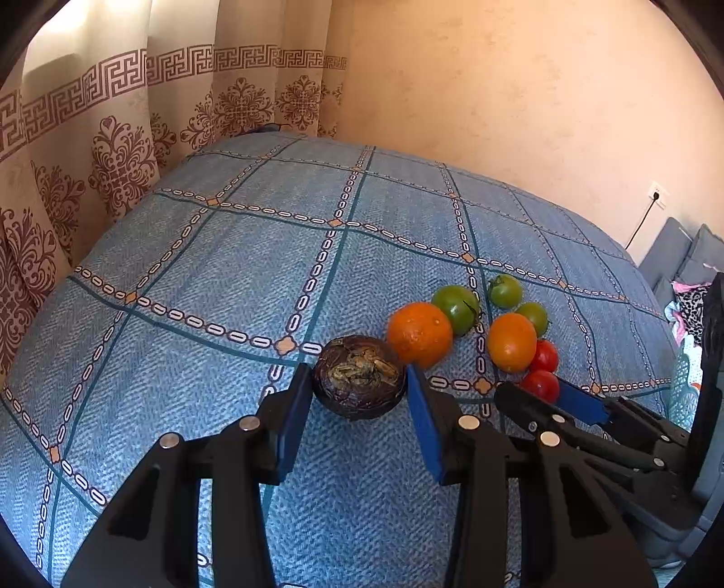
(1) How big is the depth gap between point (x=234, y=152) and point (x=528, y=423)? Tell me briefly.
Solution: Around 21.7 cm deeper.
(2) How far from the camera would you say point (x=374, y=250) is? Tell me briefly.
Solution: It's roughly 22.4 cm from the lens.
(3) Find which of point (x=460, y=94) and point (x=485, y=381) lies farther from the camera. Tell me briefly.
Solution: Point (x=460, y=94) is the farther one.
(4) Does point (x=317, y=111) appear closer to the camera than point (x=289, y=448) in this picture? (yes/no)
Solution: No.
(5) What's the spatial distance between point (x=234, y=152) and point (x=460, y=94)? Tell me briefly.
Solution: 86.5 cm or so.
